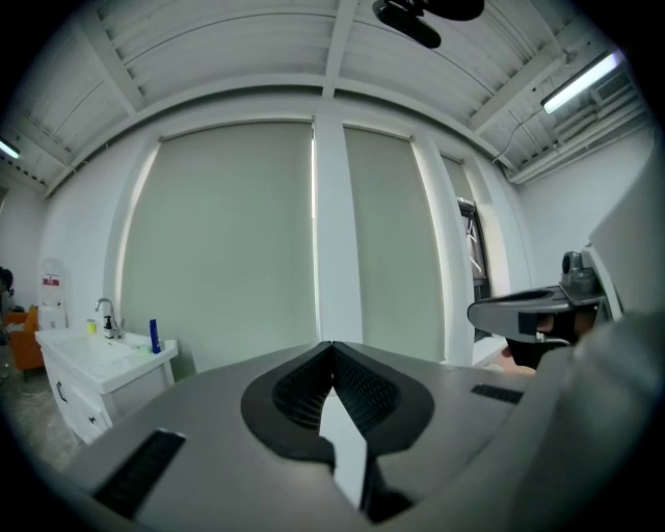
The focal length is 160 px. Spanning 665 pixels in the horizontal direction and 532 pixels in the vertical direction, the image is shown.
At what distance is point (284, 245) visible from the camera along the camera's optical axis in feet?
3.04

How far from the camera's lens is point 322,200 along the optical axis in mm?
873

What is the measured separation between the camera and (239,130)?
99.3 centimetres

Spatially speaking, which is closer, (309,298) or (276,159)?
(309,298)

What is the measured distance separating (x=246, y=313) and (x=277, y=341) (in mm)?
243

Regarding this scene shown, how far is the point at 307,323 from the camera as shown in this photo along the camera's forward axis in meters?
0.88

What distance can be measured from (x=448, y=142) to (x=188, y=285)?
264.5 centimetres

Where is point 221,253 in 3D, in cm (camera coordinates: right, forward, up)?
(-67.1, 84.9, 8.1)

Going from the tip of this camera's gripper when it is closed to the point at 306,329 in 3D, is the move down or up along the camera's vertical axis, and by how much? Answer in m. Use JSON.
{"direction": "down", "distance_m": 0.319}

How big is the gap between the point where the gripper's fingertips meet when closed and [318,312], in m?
0.80

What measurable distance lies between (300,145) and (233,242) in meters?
0.91

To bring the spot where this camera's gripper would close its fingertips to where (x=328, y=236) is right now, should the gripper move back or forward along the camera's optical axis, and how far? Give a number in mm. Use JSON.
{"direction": "forward", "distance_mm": 733}

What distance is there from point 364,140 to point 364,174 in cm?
40.9

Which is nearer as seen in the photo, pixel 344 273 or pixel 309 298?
pixel 344 273

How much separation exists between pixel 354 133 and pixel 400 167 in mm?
518

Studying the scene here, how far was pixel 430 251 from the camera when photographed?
1.11m

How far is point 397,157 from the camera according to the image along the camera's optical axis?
3.963ft

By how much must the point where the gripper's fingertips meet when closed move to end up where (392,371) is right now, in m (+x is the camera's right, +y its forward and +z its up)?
(0.020, -0.048, 0.005)

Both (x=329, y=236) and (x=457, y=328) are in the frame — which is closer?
(x=329, y=236)

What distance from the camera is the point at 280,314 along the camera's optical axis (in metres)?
0.86

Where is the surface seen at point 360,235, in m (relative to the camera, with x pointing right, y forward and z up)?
(0.187, 1.021, 0.205)

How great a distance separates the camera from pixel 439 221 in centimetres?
110.5

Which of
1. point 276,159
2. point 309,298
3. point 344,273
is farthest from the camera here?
point 276,159

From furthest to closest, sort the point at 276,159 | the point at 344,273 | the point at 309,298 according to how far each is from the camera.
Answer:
1. the point at 276,159
2. the point at 309,298
3. the point at 344,273

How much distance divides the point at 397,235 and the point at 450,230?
434 millimetres

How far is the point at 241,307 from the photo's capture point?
2.717 ft

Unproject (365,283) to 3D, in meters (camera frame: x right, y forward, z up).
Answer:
(0.212, 0.979, -0.107)
